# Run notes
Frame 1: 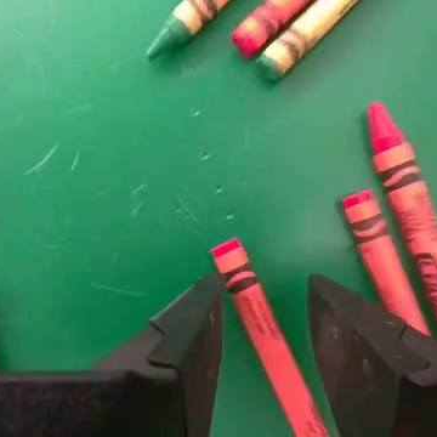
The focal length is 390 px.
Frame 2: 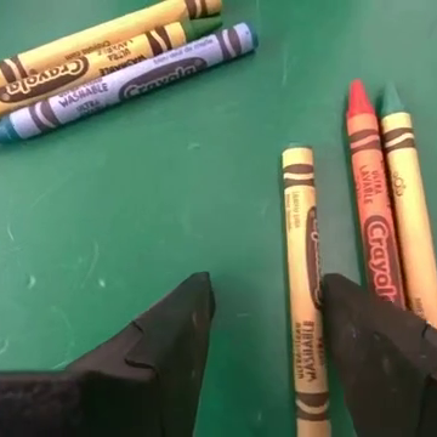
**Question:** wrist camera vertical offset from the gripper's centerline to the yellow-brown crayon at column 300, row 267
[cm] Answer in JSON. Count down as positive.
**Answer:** {"down_cm": -0.7}

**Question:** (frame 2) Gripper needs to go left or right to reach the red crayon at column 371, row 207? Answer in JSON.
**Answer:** {"estimate": "right"}

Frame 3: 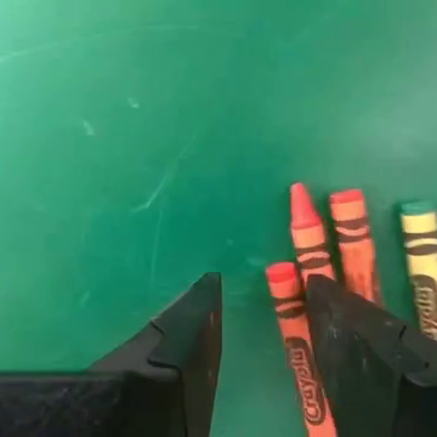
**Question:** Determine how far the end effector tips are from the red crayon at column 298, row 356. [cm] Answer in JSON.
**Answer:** {"estimate_cm": 2.3}

